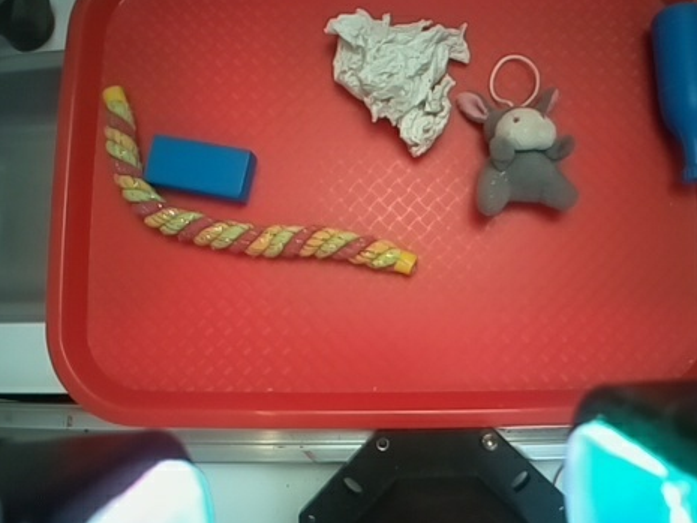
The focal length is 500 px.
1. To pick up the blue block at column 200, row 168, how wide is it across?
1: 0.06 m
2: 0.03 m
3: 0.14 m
2: 0.03 m
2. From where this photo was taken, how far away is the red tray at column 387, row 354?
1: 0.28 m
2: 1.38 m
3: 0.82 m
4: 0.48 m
1: 0.28 m
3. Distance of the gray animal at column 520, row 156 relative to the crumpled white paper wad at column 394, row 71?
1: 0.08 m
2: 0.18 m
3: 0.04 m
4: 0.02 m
1: 0.08 m
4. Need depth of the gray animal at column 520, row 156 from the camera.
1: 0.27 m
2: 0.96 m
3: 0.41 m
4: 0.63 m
1: 0.27 m
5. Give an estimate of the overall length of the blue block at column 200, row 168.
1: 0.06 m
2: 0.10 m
1: 0.06 m
